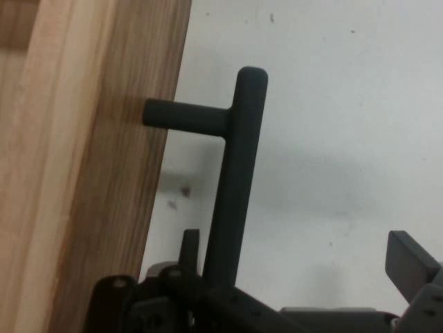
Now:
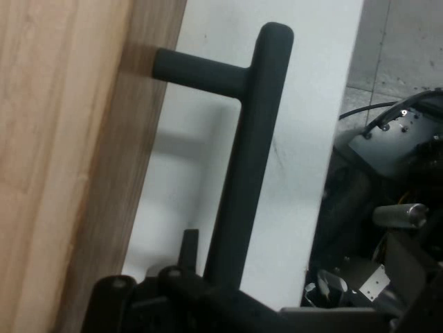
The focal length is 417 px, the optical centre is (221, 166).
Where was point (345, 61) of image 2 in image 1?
out of view
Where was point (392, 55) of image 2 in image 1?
out of view
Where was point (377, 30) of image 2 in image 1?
out of view
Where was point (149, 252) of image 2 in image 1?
out of view
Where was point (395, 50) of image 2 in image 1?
out of view
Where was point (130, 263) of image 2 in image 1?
out of view
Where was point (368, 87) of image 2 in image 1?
out of view
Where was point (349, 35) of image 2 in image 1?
out of view
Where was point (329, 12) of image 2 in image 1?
out of view
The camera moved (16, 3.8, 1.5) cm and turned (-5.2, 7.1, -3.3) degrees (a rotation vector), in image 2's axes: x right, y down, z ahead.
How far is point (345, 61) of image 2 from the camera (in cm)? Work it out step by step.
In image 1: out of view, so can't triangulate
Depth by eye ≈ 25.5 cm
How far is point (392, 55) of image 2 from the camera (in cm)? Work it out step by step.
In image 1: out of view, so can't triangulate
Depth by eye ≈ 91.9 cm
